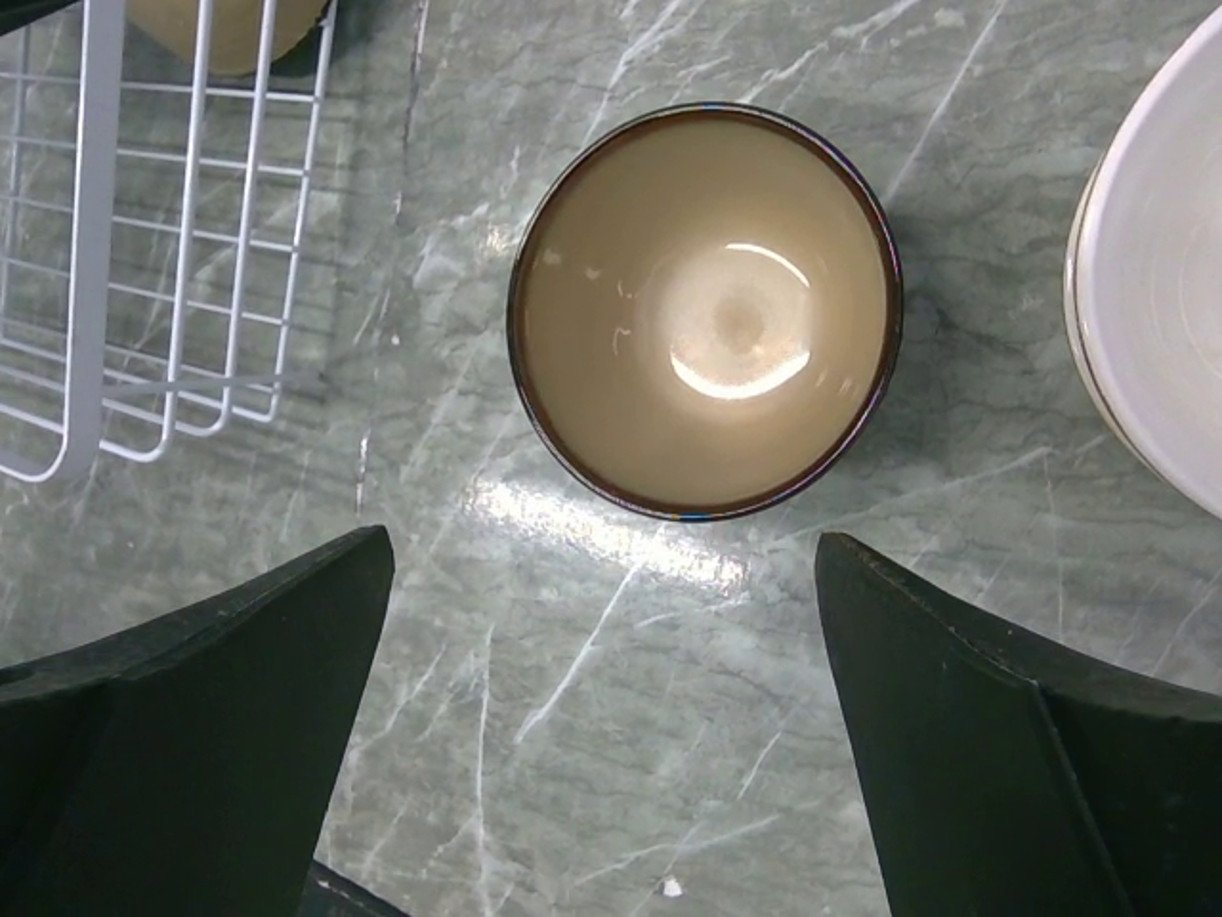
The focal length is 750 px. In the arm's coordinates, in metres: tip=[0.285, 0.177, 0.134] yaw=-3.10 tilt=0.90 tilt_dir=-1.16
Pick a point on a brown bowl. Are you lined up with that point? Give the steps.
Brown bowl: pixel (707, 287)
Where the gripper would land if it went straight down: (703, 510)
Offset right in the picture ≈ -0.015 m
Offset up in the picture ≈ 0.068 m
Picture right, in the arm's axes = (cos(yaw), sin(yaw)) = (cos(-3.10), sin(-3.10)) = (-0.999, -0.042)
Picture up, in the arm's axes = (-sin(yaw), cos(yaw)) = (0.042, -0.999)
Move = offset right * picture right + offset up * picture up = -0.015 * (-0.999, -0.042) + 0.068 * (0.042, -0.999) = (0.018, -0.067) m
Target = tip + move = (0.285, 0.177) + (0.018, -0.067) = (0.303, 0.110) m
Distance to move = sqrt(0.018^2 + (-0.067)^2) = 0.069 m
Lined up (within 0.02 m)? 0.069 >= 0.02, so no
